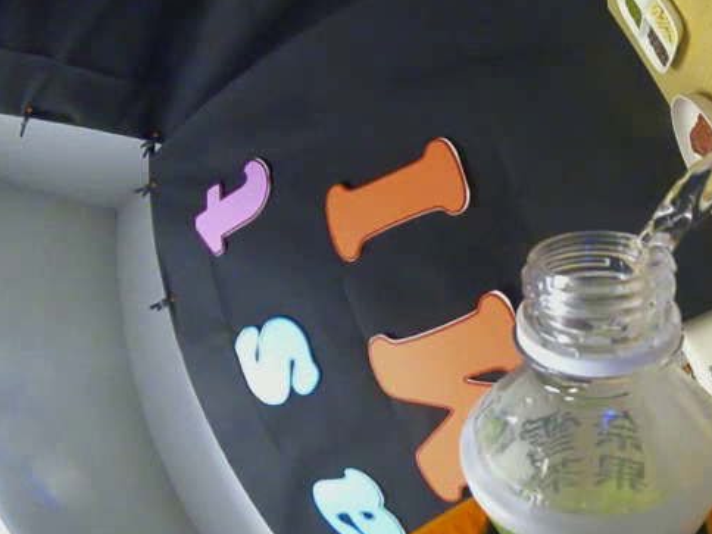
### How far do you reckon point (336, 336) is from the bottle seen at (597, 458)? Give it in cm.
Around 88.1 cm.

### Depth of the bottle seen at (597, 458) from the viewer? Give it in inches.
Around 3.0 in.

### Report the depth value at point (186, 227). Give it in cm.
Around 135.2 cm.

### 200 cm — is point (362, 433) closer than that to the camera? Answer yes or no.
Yes.

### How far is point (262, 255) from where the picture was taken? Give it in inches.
Around 43.5 in.

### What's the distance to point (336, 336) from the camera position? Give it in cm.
Around 94.8 cm.

